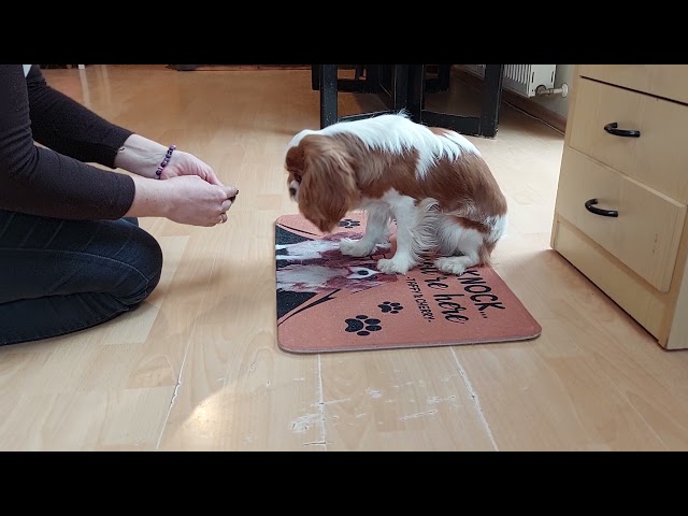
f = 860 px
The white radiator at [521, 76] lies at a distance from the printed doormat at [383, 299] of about 1.69 meters.
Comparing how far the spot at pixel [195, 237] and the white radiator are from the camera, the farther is the white radiator.
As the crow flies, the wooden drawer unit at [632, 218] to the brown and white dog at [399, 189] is 0.42 meters.
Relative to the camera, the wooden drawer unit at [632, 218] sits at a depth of 1.46 meters.
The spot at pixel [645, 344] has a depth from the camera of 1.42 meters.
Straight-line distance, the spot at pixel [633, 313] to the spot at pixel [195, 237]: 0.91 meters.
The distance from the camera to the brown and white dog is 1.60 meters.
